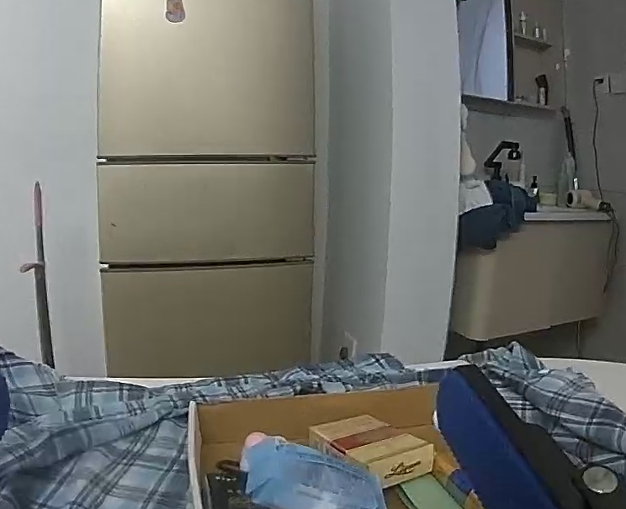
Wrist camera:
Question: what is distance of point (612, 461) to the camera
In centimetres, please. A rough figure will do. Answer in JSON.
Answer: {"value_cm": 34}

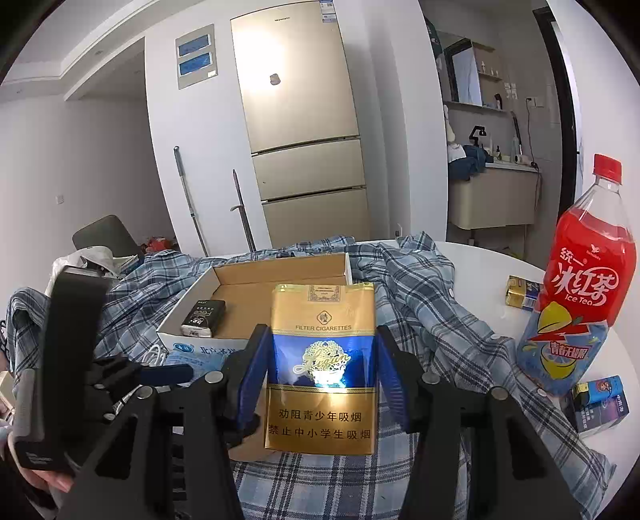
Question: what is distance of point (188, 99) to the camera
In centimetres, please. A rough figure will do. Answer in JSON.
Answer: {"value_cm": 128}

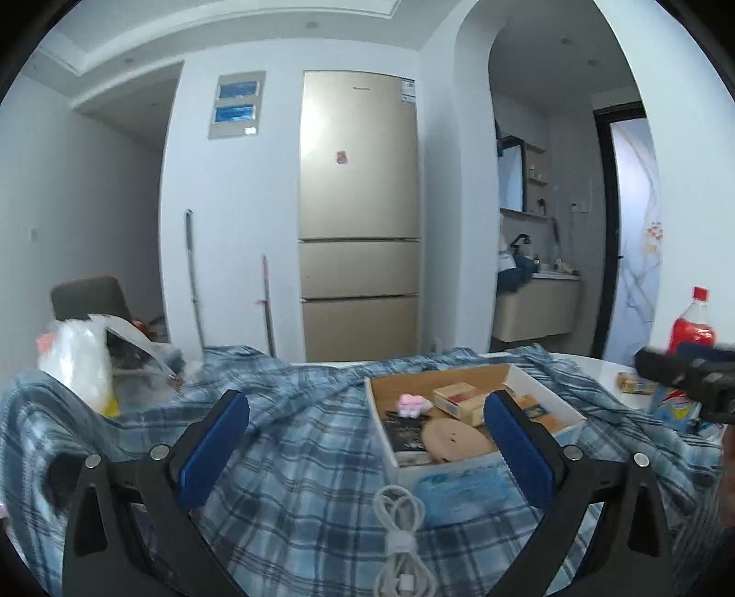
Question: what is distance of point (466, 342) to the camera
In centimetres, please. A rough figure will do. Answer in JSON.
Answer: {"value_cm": 148}

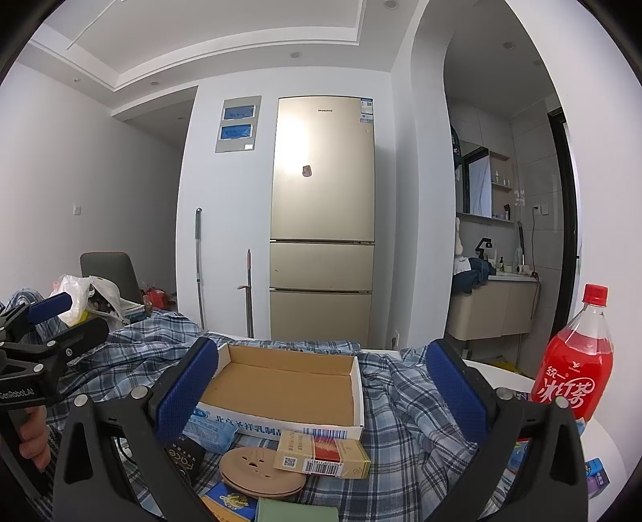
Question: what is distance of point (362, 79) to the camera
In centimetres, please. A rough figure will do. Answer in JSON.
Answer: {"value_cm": 156}

